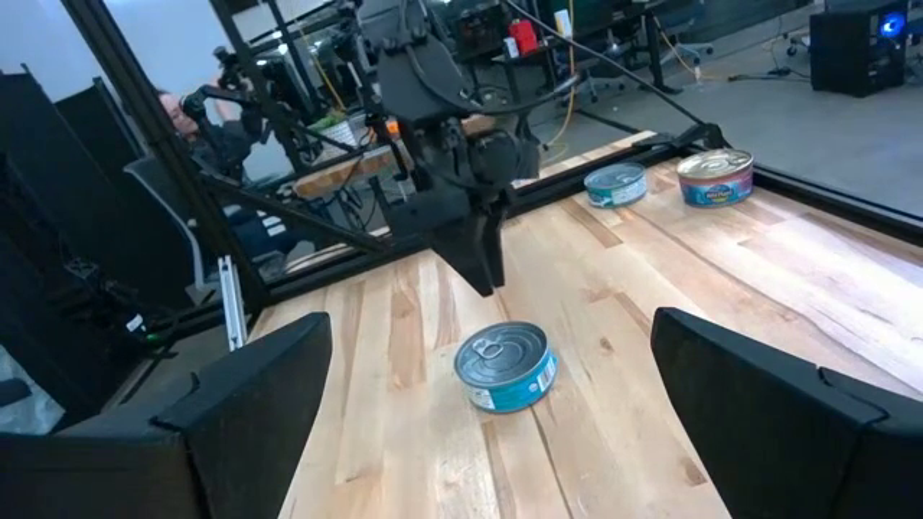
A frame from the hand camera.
Operator: Where is the can @ (x=505, y=359) vertically relative to where my hand is pointing, in the wrist camera image?
[A] up 170 mm
[B] down 170 mm
Robot: [B] down 170 mm
Operator: Forward gap along the gripper's axis between gripper tips and the can @ (x=505, y=359)?
[A] 254 mm
[B] 481 mm
Robot: [A] 254 mm
Operator: Which direction and how far sideways to align the fingertips with the can @ (x=505, y=359)?
[A] right 28 mm
[B] left 28 mm
Robot: [A] right 28 mm
